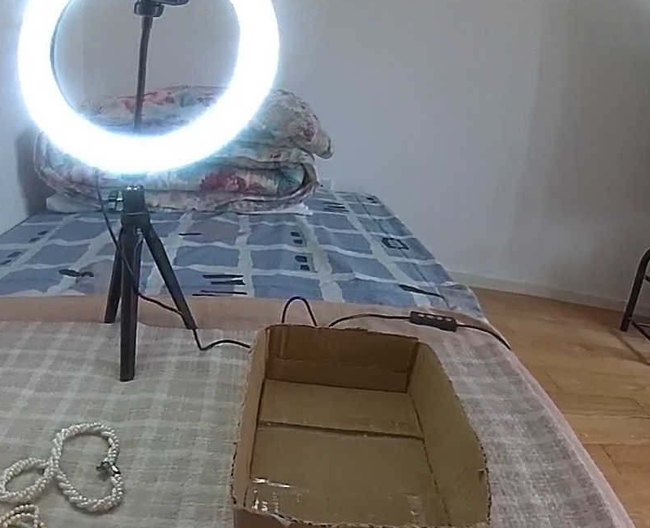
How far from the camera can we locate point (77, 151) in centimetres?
46.3

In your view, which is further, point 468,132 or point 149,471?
point 468,132

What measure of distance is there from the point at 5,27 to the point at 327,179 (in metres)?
1.14

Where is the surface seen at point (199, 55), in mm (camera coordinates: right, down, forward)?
(-385, -727, 1574)

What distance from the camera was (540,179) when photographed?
1.82m

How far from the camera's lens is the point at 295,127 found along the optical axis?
1.17m

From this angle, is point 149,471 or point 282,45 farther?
point 282,45

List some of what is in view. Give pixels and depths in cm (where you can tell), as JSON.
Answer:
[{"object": "empty cardboard box", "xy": [353, 466], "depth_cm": 38.8}, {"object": "pearl necklaces", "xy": [67, 474]}]

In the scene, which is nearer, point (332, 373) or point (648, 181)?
point (332, 373)

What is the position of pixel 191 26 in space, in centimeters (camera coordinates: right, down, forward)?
(-40.4, -82.9, 153.7)

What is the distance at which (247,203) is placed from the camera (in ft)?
4.18

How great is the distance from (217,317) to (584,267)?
1.81 m

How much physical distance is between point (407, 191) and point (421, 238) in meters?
0.18

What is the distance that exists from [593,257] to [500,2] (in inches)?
42.24

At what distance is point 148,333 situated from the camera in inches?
22.64

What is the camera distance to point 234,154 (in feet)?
4.00

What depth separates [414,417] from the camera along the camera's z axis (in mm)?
464

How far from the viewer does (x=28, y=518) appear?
0.914 ft
